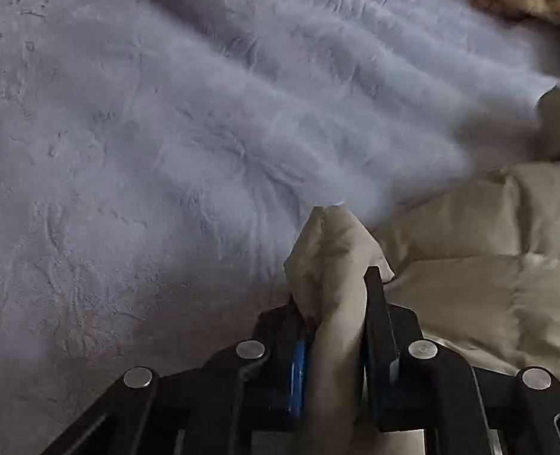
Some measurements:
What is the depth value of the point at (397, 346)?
3.1 inches.
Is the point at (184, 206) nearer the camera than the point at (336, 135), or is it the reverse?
The point at (184, 206).
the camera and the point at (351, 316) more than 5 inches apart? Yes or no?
No.
